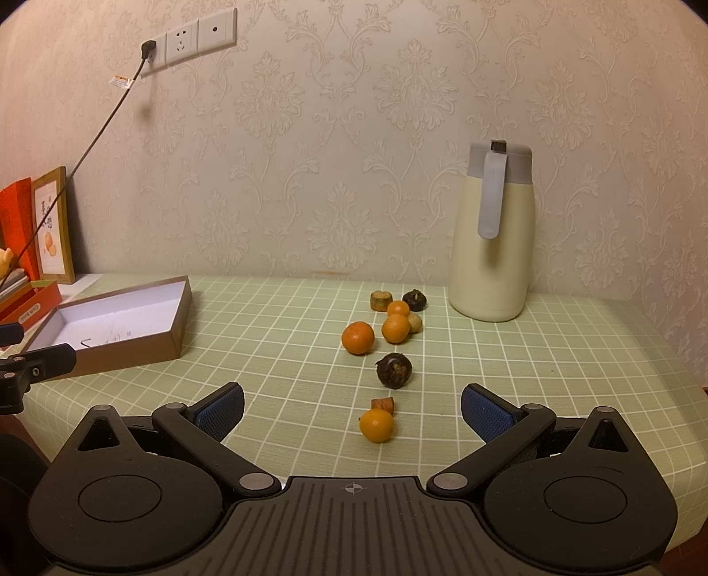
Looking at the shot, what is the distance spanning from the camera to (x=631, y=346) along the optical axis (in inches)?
15.48

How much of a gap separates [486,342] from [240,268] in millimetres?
509

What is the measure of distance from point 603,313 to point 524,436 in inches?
23.10

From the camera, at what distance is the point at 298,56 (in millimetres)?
461

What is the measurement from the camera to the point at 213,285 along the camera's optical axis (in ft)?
2.076

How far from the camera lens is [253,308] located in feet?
1.797

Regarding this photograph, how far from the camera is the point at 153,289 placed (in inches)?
22.00

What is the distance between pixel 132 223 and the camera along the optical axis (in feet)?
2.229

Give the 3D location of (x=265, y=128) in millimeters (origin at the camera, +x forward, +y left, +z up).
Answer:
(537, 157, 326)

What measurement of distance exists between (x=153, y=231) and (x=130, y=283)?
0.440 ft

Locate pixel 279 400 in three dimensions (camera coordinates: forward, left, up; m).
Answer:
(0.357, 0.080, -0.106)

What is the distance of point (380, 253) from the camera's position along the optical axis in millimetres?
612

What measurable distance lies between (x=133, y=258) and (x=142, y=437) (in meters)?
0.840

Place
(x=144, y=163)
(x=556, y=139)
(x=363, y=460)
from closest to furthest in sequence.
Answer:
(x=363, y=460)
(x=556, y=139)
(x=144, y=163)

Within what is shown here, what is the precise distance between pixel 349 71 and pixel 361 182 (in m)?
0.207

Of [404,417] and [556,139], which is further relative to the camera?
[556,139]

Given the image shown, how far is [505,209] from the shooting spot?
400 mm

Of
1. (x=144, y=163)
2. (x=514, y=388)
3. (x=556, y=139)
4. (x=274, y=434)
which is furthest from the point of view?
(x=144, y=163)

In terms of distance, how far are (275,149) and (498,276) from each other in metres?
0.441

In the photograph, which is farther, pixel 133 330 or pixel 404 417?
pixel 133 330

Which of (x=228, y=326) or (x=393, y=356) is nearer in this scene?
(x=393, y=356)

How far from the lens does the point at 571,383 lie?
1.145ft

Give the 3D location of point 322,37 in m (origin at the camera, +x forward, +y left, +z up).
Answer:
(0.439, 0.049, 0.466)
